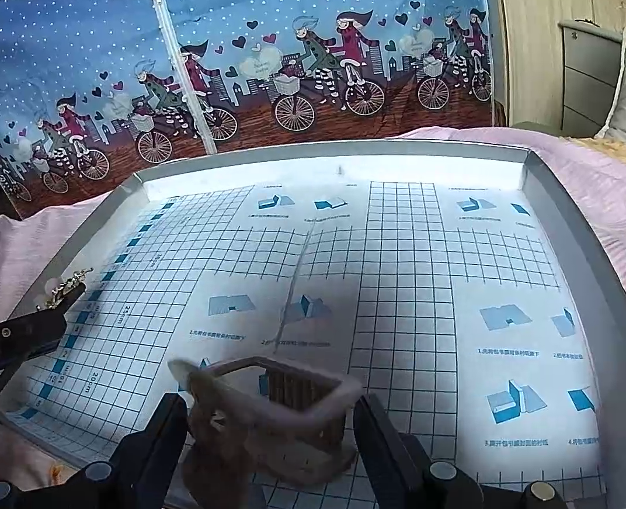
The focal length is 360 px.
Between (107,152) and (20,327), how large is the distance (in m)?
0.86

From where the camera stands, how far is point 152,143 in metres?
0.83

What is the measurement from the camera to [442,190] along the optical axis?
0.25m

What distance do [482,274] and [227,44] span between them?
0.75 meters

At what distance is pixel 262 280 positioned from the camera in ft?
0.67

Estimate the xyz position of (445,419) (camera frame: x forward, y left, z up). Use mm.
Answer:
(126, -55, -63)

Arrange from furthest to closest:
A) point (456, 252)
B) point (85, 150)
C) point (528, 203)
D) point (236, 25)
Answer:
point (85, 150)
point (236, 25)
point (528, 203)
point (456, 252)

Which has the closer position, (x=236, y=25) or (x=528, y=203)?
(x=528, y=203)

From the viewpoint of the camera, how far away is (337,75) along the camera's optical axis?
0.76 m

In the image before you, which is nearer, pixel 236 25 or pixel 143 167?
pixel 236 25

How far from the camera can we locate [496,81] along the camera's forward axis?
0.83 m

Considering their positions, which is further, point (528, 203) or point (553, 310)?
point (528, 203)

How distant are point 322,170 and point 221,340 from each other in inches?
6.34

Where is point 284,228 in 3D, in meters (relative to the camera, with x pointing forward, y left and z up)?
(0.242, 0.019, 0.018)

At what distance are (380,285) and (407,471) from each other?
12.9cm

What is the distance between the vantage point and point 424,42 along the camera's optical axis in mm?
720

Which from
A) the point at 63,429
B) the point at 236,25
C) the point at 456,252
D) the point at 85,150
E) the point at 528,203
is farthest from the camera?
the point at 85,150

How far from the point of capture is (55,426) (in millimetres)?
143

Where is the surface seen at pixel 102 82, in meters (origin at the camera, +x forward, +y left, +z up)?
(0.705, 0.495, 0.452)

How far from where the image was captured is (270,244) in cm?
22.9

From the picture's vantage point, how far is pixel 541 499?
48 mm

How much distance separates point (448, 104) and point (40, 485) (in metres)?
1.02

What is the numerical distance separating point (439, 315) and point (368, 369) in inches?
1.81
